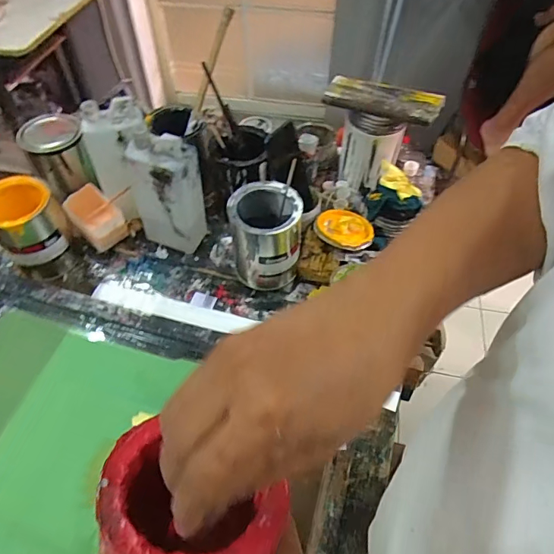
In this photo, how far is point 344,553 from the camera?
53.5 cm

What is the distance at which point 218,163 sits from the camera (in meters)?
0.733

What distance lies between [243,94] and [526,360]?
2493mm

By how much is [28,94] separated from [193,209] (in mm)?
1813

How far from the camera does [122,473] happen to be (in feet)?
0.869

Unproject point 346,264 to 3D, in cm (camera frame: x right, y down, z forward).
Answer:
(11.6, -2.1, 75.2)

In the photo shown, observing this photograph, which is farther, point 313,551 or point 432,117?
point 432,117

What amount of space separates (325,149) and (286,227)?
351 millimetres

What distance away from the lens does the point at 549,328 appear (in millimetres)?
246

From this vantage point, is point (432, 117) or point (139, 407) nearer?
point (139, 407)

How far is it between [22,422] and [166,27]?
242.0cm

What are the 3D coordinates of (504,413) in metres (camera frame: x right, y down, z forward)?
(0.133, 0.080, 0.264)

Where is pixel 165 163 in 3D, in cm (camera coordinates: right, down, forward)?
(-16.1, -16.3, 64.6)

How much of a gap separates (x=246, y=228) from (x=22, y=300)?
398 mm

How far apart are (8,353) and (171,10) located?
2.150m

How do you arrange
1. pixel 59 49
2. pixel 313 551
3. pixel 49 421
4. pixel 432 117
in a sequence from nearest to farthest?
pixel 313 551
pixel 49 421
pixel 432 117
pixel 59 49

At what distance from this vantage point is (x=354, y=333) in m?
0.213

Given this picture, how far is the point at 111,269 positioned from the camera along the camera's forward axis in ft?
2.627

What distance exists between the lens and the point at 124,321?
2.282 ft

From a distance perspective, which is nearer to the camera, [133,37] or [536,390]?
[536,390]

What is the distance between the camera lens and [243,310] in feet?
2.448

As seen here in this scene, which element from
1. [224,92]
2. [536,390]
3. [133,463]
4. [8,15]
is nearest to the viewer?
[536,390]

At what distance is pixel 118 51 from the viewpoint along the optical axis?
7.458ft
